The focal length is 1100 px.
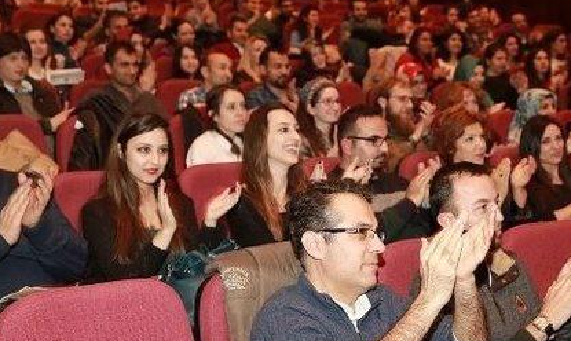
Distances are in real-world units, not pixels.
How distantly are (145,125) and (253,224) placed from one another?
51 centimetres

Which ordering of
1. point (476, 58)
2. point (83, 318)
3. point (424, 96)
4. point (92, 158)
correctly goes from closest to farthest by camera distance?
point (83, 318), point (92, 158), point (424, 96), point (476, 58)

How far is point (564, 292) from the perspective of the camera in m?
3.07

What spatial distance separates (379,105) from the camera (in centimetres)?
596

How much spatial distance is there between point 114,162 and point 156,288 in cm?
120

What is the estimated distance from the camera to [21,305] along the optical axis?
2.34 metres

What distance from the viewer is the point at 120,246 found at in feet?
11.3

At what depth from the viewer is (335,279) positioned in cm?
256

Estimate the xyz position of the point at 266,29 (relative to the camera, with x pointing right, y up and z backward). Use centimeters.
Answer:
(-18, 132, -1028)

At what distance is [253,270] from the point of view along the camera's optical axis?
2779mm

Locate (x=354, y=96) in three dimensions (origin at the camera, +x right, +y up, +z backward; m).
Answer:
(0.48, 0.51, -7.62)

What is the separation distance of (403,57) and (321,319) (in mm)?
6115

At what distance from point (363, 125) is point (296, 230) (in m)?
1.92

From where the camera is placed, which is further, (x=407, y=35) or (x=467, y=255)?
(x=407, y=35)

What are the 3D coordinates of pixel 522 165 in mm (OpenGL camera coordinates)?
(988, 20, -4559)

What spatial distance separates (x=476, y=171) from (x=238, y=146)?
2.09 metres

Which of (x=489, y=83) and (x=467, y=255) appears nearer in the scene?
(x=467, y=255)

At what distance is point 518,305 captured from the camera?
10.1ft

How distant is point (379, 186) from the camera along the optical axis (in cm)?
451

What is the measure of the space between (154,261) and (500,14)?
38.4 feet

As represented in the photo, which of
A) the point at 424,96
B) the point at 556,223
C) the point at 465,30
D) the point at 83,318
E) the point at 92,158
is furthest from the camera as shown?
the point at 465,30

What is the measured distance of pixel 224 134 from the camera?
5125 mm

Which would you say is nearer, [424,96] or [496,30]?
[424,96]
